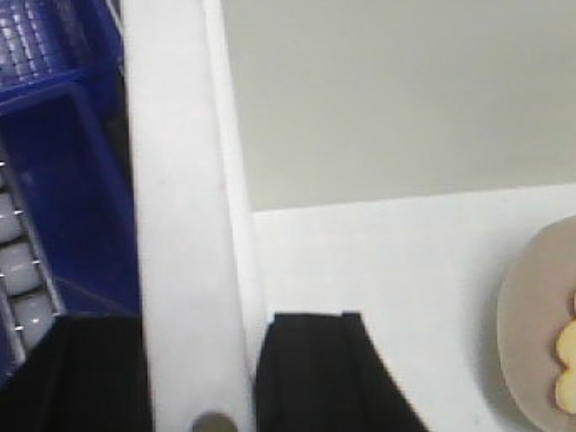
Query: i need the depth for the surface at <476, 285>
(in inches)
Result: The surface at <476, 285> is at a depth of 14.4 inches.
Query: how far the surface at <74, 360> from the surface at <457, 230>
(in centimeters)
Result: The distance from the surface at <74, 360> to the surface at <457, 230> is 29.8 centimeters.
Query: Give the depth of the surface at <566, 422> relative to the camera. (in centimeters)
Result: Along the camera's viewing axis, the surface at <566, 422> is 31.4 centimeters out.
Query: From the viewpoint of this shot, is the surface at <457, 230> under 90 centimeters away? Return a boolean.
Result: True
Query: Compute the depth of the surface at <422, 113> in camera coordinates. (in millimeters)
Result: The surface at <422, 113> has a depth from the camera of 321 millimeters.
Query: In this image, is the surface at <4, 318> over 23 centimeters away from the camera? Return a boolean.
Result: True
